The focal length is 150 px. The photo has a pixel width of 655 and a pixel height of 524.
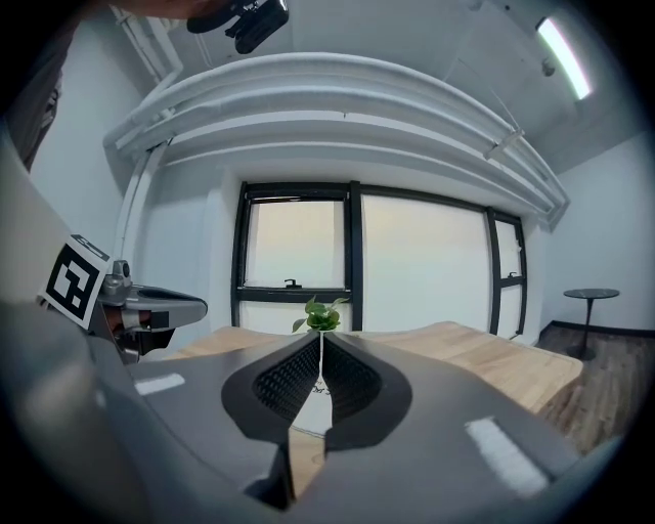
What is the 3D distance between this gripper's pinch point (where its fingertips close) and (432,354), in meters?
0.611

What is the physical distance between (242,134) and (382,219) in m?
1.224

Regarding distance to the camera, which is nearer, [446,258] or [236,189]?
[236,189]

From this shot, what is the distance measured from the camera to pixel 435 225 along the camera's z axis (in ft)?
4.006

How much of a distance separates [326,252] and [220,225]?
0.758 meters

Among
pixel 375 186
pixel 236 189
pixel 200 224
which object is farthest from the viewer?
pixel 375 186

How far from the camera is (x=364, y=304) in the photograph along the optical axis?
1124 millimetres

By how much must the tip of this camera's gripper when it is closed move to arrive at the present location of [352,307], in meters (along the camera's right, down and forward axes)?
(0.172, 0.280, 0.957)

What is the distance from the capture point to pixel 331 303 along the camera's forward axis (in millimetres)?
1094

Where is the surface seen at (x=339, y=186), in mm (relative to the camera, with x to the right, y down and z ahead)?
(79, -575, 1140)

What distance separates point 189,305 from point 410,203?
4.921ft

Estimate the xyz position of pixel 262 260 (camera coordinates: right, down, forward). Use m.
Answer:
(-0.507, 0.000, 1.128)

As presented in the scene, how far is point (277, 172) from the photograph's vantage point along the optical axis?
39.26 inches

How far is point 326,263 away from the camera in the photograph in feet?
3.792

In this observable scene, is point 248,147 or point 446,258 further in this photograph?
point 446,258

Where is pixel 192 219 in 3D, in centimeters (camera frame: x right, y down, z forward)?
(-88.3, -26.6, 79.9)

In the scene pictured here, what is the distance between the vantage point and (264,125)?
0.773 m

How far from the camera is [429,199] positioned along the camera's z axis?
1.207 m

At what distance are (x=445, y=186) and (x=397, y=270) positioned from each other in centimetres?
83.0

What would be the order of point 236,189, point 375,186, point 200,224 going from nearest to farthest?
1. point 200,224
2. point 236,189
3. point 375,186

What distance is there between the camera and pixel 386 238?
3.872ft

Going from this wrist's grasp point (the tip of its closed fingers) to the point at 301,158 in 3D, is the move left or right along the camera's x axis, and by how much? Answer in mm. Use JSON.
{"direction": "left", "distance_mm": 168}

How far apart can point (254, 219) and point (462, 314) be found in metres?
2.031

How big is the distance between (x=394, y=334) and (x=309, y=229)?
0.897 meters

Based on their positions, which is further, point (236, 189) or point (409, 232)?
point (409, 232)

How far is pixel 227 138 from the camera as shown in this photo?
821 mm

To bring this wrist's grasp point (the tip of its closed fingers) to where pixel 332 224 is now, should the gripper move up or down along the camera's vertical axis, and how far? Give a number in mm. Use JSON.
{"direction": "up", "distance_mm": 329}
